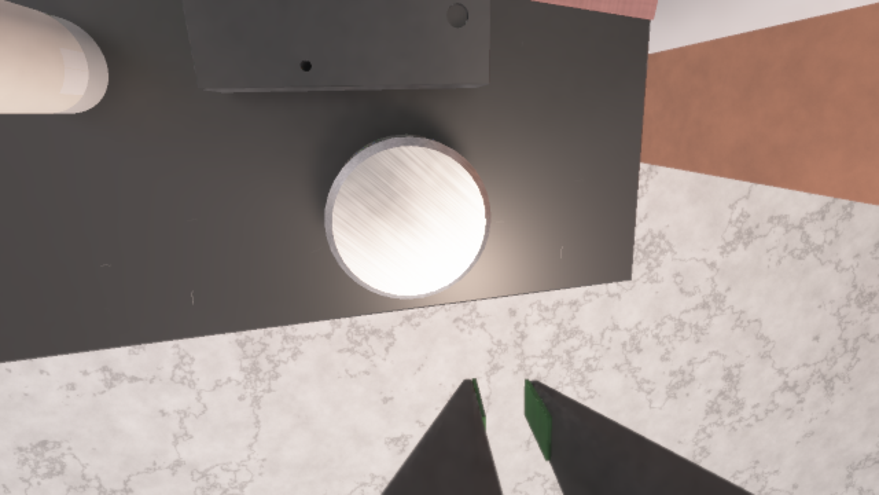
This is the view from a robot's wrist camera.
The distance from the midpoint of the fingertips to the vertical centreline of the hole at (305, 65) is 5.4in.
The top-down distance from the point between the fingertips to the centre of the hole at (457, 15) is 5.5in.
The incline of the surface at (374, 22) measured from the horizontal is 0 degrees.
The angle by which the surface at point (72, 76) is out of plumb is 0 degrees.
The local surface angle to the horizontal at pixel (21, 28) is 90 degrees.
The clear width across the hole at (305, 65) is 0.2in.
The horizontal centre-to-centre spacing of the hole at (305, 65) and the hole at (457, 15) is 2.8in.
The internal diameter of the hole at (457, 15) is 0.4in.
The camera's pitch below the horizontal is 71 degrees.
